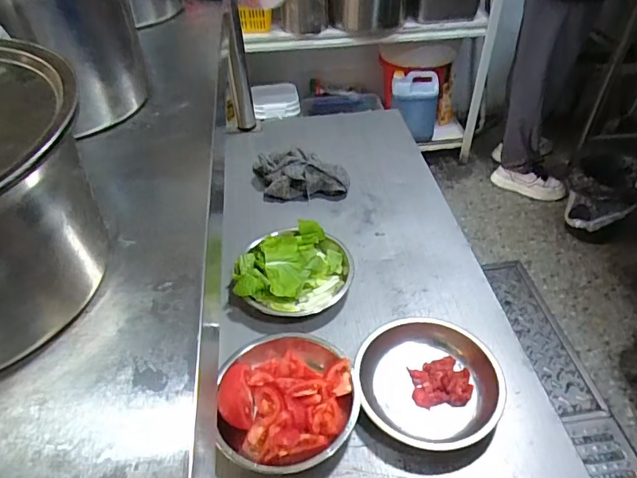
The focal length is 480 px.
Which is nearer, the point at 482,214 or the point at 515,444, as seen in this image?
the point at 515,444

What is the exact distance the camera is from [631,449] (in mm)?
1211

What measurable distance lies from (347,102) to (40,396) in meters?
2.143

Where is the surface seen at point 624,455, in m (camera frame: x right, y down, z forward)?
(0.760, 0.537, 1.202)

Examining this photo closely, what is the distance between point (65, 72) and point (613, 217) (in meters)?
1.751

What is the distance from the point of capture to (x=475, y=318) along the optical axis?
1.943ft

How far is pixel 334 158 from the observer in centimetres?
78.5

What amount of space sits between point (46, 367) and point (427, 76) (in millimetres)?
1904

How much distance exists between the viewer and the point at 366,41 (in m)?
1.804

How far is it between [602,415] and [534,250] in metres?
0.607

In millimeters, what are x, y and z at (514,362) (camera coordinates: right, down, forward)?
(219, 138, 541)

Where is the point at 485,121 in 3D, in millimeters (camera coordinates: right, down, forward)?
(780, -549, 2262)

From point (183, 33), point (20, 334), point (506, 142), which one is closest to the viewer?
point (20, 334)

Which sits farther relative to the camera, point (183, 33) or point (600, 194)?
point (600, 194)

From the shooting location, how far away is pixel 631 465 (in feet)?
3.885

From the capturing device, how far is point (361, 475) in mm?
452

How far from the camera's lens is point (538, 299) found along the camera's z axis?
1552 mm

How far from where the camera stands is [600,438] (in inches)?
48.61

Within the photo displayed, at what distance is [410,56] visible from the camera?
180.5 centimetres

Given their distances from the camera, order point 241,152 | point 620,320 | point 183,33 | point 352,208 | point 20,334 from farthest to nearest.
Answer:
point 620,320
point 241,152
point 352,208
point 183,33
point 20,334

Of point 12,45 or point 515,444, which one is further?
point 515,444

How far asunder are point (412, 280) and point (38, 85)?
1.626 feet

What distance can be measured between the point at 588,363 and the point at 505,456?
110.2 cm
